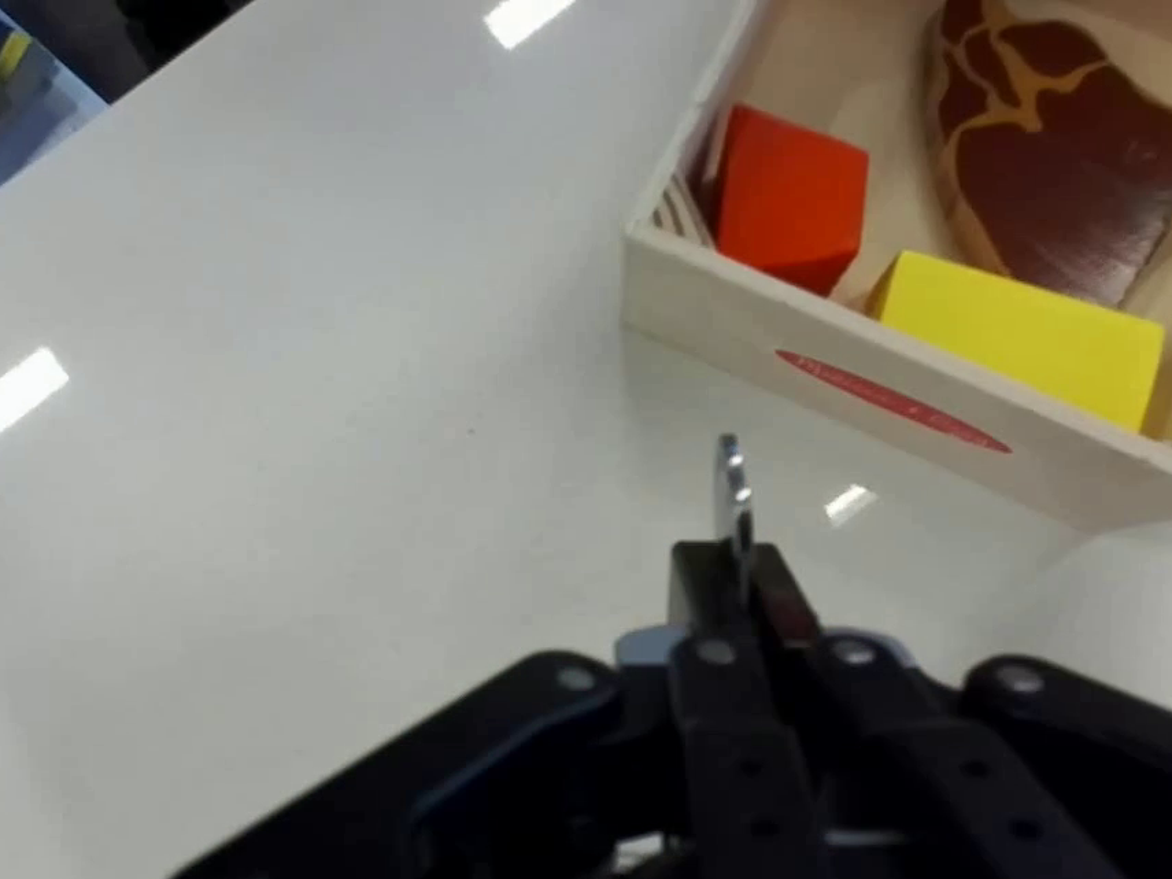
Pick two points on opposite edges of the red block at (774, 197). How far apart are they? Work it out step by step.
Physical span: about 3.4 cm
Endpoints: (718, 176), (861, 229)
Span in pixels = sqrt((861 - 718)^2 + (229 - 176)^2) = 153 px
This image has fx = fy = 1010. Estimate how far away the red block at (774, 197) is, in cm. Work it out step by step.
Depth = focal length * physical span / span in pixels = 1010 * 3.4 / 153 = 22.4 cm
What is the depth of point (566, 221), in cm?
27.0
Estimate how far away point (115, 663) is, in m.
0.265
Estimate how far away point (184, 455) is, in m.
0.271
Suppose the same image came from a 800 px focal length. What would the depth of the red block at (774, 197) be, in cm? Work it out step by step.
Depth = focal length * physical span / span in pixels = 800 * 3.4 / 153 = 17.8 cm
